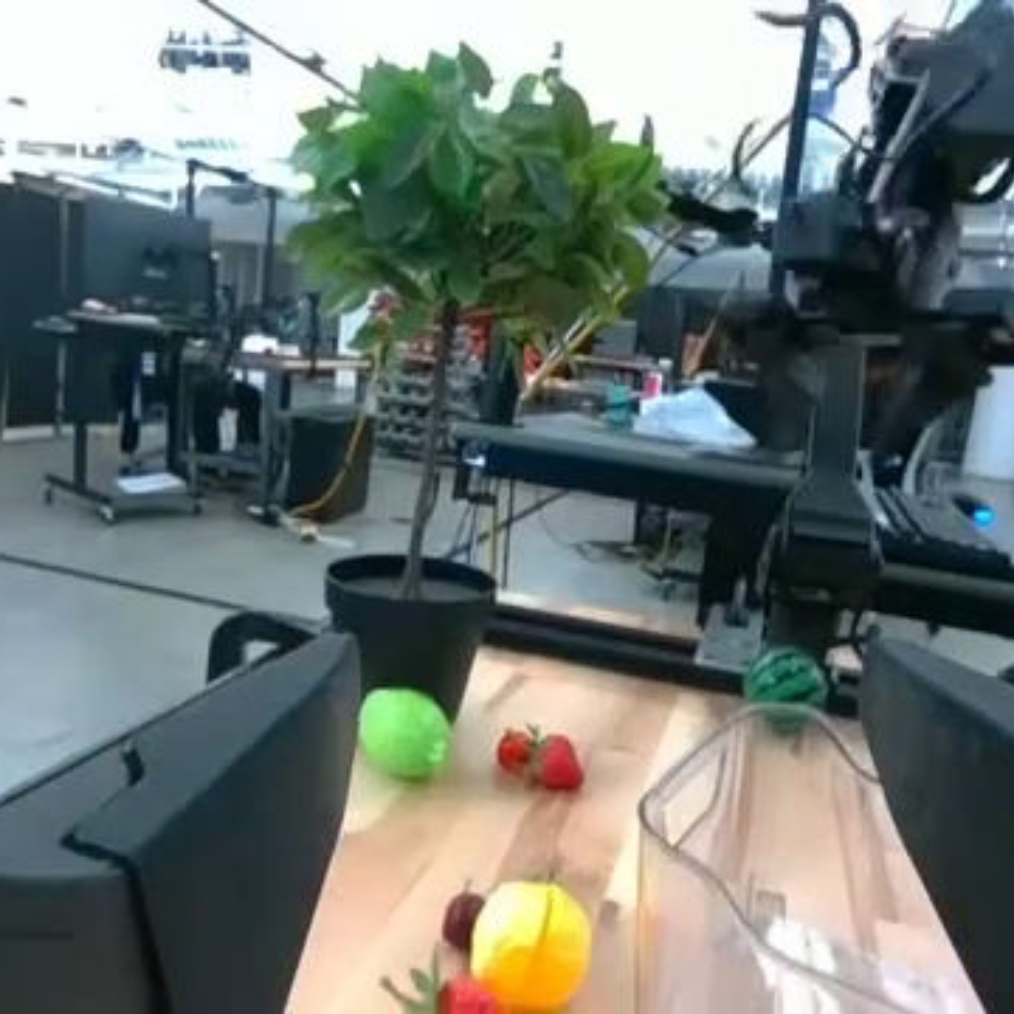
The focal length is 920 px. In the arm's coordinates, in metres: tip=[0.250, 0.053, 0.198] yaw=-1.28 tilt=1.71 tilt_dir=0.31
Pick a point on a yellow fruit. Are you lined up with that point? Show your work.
Yellow fruit: at (533, 930)
Where the gripper would land if lowered straight down: below the picture
Gap right in the picture ≈ 0.011 m
Gap up in the picture ≈ 0.225 m
Picture right, in the arm's axes = (cos(yaw), sin(yaw)) = (cos(-1.28), sin(-1.28)) = (0.287, -0.958)
Picture up, in the arm's axes = (-sin(yaw), cos(yaw)) = (0.958, 0.287)
Move = gap right · picture right + gap up · picture up = 0.011 · (0.287, -0.958) + 0.225 · (0.958, 0.287) = (0.219, 0.054) m
Target = tip + move = (0.250, 0.053) + (0.219, 0.054) = (0.469, 0.107) m
Distance to move = √(0.219² + 0.054²) = 0.226 m
Lined up (within 0.02 m)? 0.226 ≥ 0.02, so no
